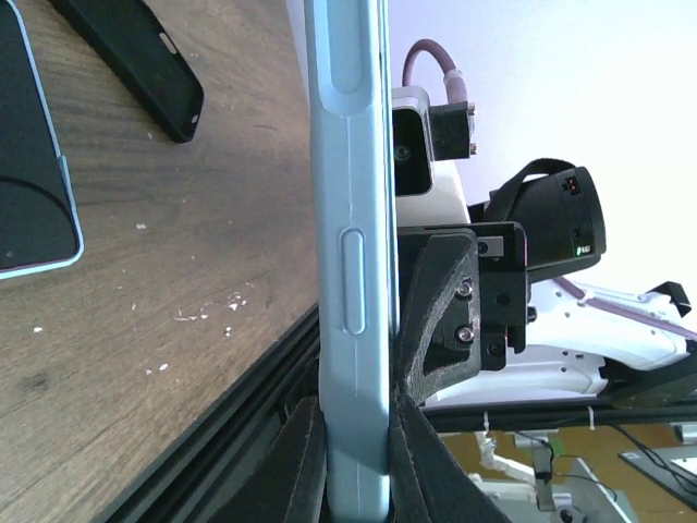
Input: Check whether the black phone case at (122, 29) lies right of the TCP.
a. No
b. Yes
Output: a
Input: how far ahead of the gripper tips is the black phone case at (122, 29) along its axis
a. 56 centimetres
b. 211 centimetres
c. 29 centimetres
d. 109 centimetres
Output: c
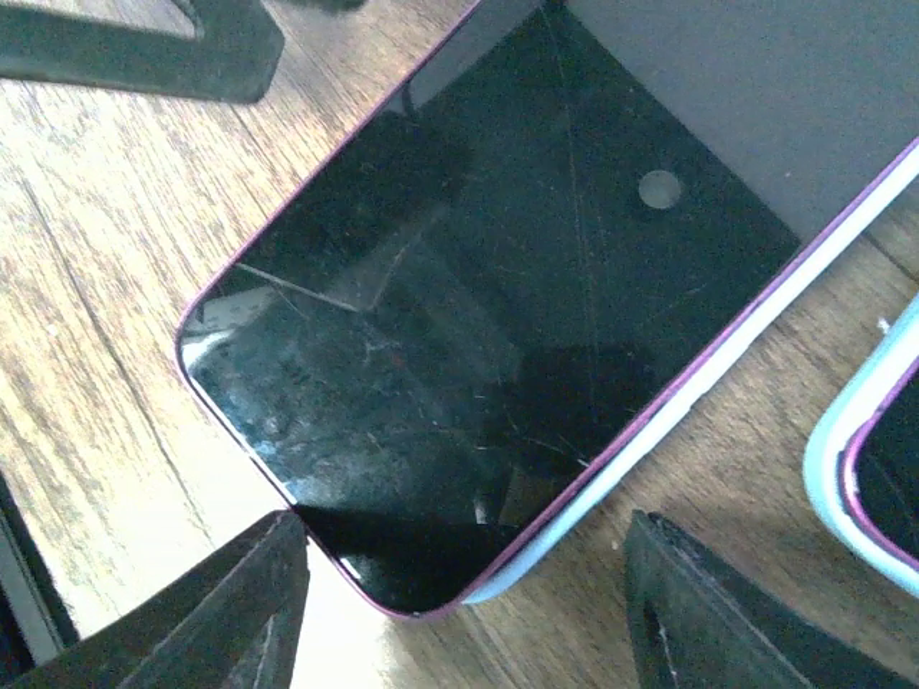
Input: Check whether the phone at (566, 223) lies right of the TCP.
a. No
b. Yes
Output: b
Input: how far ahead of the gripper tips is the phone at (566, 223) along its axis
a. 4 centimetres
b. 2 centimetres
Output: b
